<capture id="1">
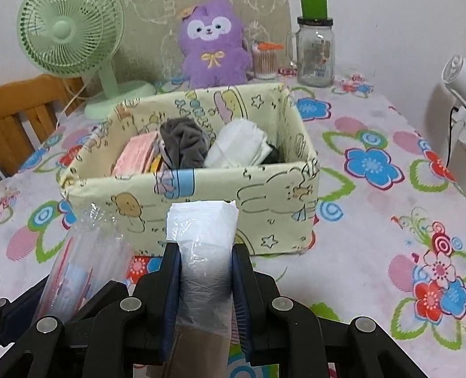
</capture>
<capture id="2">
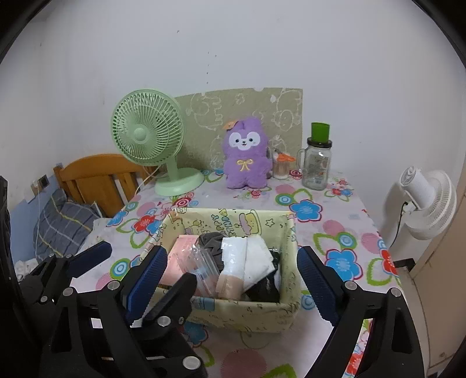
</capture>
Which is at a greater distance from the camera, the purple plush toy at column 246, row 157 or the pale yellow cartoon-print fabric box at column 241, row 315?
purple plush toy
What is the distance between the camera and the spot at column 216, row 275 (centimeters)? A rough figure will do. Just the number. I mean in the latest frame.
21
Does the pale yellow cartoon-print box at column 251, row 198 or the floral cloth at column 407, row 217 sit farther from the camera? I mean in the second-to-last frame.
floral cloth
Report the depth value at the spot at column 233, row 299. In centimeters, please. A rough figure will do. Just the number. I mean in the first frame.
10
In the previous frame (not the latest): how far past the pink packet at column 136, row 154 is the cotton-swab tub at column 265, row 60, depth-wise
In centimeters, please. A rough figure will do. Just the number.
27
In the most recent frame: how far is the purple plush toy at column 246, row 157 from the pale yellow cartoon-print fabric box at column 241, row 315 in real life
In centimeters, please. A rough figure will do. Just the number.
41
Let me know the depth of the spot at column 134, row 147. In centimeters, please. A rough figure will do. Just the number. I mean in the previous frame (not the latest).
27
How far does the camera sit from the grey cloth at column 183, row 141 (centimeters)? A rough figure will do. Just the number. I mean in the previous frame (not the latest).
26
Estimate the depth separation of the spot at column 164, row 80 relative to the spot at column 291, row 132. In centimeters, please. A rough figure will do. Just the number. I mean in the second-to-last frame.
40
